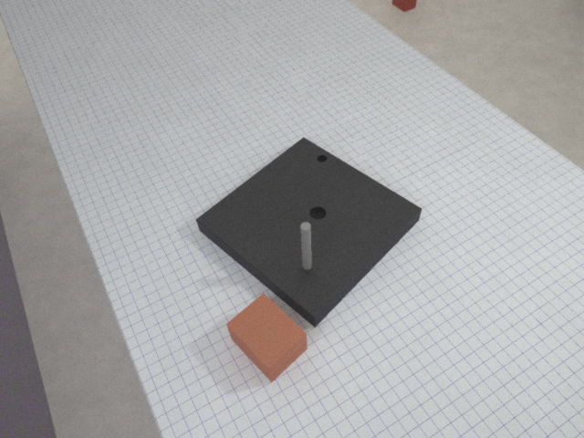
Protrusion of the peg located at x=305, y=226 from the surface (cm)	6.8
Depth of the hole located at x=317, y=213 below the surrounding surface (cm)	1.0
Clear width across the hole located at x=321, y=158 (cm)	1.2
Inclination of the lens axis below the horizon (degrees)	52
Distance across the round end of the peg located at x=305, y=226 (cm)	0.9
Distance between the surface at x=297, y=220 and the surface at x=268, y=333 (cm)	14.2
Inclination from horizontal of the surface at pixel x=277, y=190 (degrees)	0
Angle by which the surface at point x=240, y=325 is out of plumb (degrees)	90
